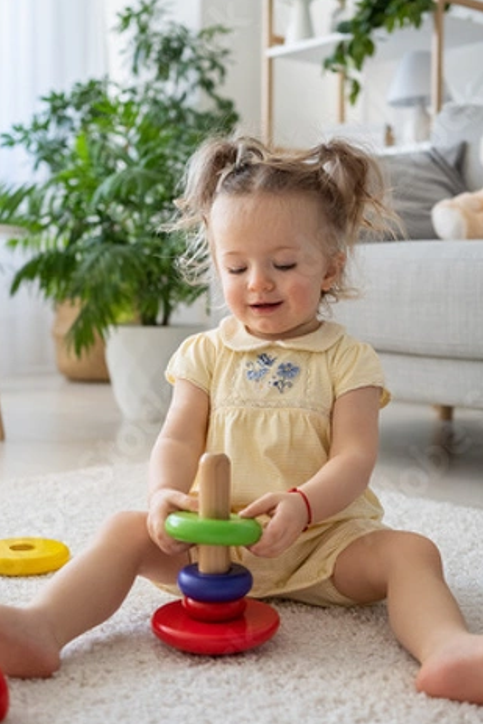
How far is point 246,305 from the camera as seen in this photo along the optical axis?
0.99m

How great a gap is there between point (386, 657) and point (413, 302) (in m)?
0.92

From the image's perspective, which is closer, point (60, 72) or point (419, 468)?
point (419, 468)

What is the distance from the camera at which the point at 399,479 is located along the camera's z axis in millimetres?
1739

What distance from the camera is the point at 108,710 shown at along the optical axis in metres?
0.73

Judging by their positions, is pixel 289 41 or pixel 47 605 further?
pixel 289 41

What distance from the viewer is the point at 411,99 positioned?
10.5 feet

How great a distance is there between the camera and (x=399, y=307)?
1.71 m

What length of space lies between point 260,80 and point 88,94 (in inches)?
39.7

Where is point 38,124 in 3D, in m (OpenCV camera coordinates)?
(-0.71, -0.84, 3.37)

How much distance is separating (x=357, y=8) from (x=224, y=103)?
0.73 m

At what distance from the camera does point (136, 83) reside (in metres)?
3.92

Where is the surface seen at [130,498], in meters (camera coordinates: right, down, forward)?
(-0.18, 0.22, 1.53)

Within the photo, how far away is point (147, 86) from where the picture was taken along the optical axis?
11.8 ft

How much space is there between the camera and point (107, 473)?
173cm

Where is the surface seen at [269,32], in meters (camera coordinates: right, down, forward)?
(0.10, -1.22, 3.54)

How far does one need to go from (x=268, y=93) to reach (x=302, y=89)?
1.54 ft

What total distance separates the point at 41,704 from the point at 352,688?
0.25 m

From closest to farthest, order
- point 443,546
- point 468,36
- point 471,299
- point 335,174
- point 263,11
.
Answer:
point 335,174 → point 443,546 → point 471,299 → point 468,36 → point 263,11

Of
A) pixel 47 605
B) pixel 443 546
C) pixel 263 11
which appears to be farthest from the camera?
pixel 263 11

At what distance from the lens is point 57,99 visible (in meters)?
3.39

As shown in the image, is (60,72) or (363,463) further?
(60,72)

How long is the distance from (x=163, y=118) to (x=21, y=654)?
2944 mm
